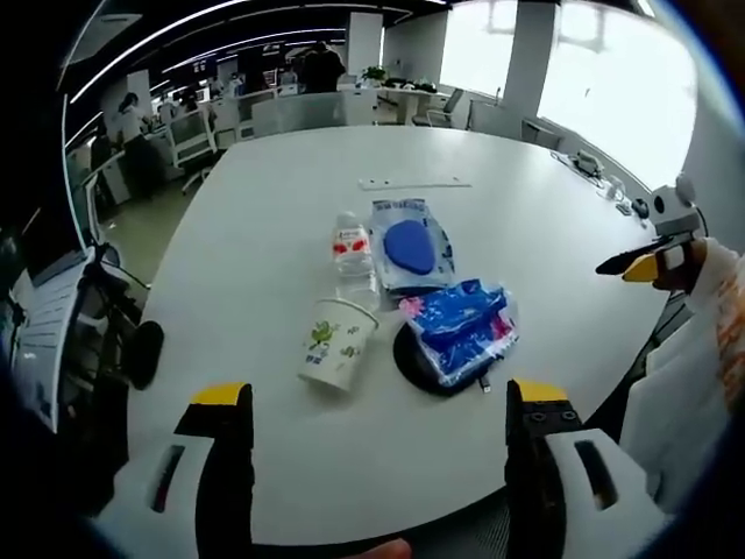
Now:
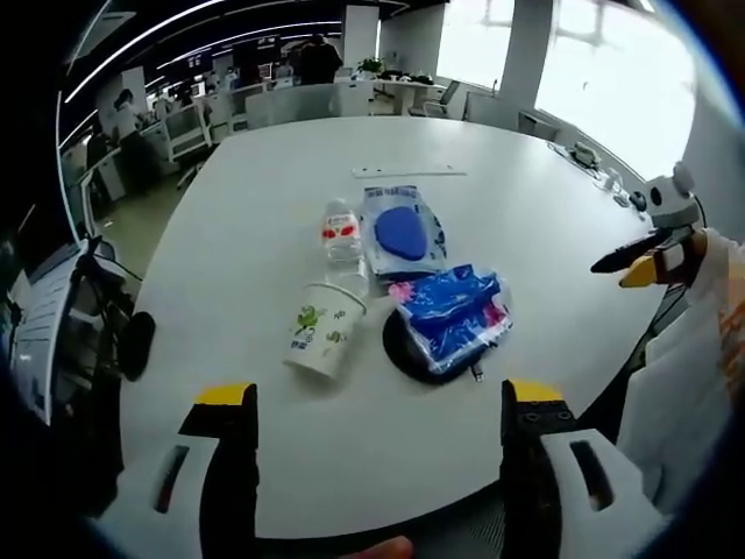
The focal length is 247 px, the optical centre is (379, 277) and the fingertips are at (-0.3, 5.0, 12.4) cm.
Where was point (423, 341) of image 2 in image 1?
[433, 355]
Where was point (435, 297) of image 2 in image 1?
[445, 312]
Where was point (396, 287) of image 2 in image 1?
[406, 301]
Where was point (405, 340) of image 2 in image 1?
[415, 353]
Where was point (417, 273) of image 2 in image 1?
[426, 288]
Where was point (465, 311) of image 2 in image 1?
[473, 326]
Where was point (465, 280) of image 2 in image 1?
[472, 294]
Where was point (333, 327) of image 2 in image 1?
[347, 343]
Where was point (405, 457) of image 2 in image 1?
[415, 466]
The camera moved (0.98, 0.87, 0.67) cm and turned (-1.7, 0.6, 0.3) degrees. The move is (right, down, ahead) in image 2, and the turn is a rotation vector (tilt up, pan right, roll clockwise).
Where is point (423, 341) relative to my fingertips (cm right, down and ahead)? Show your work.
Same point in image 1: (433, 355)
Lens distortion: small
Corrected for the turn = (433, 355) rotated by (1.7, -0.6, -0.3) degrees = (430, 347)
Parallax in x = 430 - 423 = 7 px, too small to triangulate
Depth by eye ≈ 22.9 cm
Right of the camera ≈ 4.2 cm
Down from the camera ≈ 6.2 cm
Offset = (right, down, depth) - fingertips = (4.2, 6.2, 22.9) - (-0.3, 5.0, 12.4) = (4.5, 1.2, 10.5) cm
Is that point where the fingertips would close? no
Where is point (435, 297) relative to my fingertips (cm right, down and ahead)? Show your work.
Same point in image 1: (445, 312)
Lens distortion: small
Corrected for the turn = (445, 312) rotated by (1.7, -0.6, -0.3) degrees = (442, 304)
Parallax in x = 442 - 435 = 7 px, too small to triangulate
Depth by eye ≈ 26.5 cm
Right of the camera = (x - centre x) · depth / focal length = (435 - 379) · 26.5 / 247 = 6.0 cm
Down from the camera = (y - centre y) · depth / focal length = (297 - 277) · 26.5 / 247 = 2.1 cm
Offset = (right, down, depth) - fingertips = (6.0, 2.1, 26.5) - (-0.3, 5.0, 12.4) = (6.3, -2.9, 14.1) cm
Is that point where the fingertips would close? no
